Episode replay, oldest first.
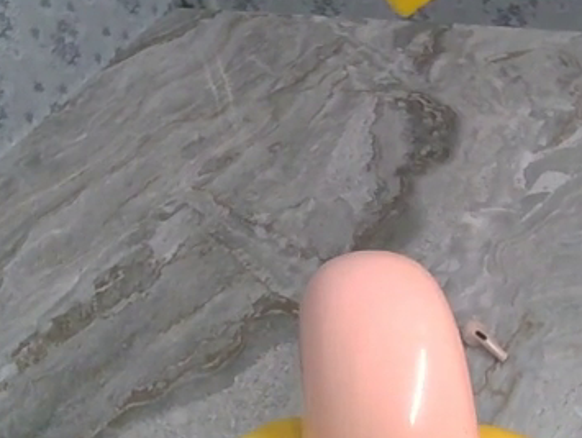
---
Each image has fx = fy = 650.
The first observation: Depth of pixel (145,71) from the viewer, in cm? 72 centimetres
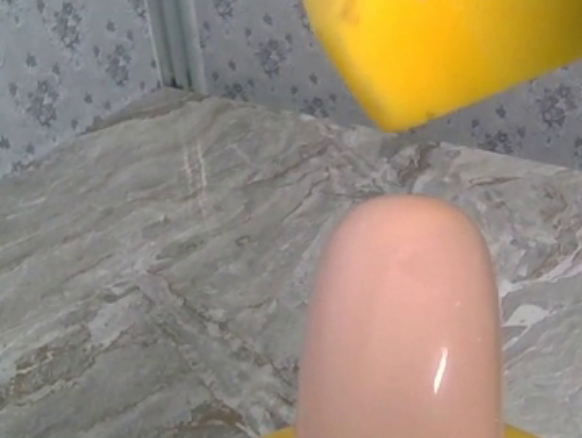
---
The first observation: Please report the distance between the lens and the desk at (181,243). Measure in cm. 51 centimetres
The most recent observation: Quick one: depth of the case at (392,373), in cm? 6 centimetres
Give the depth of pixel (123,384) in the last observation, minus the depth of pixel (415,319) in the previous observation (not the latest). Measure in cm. 35 centimetres
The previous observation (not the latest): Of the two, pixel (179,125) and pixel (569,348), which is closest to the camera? pixel (569,348)
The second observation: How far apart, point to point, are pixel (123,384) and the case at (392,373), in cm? 40 centimetres
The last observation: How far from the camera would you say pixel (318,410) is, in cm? 6 centimetres
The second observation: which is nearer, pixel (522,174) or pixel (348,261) pixel (348,261)
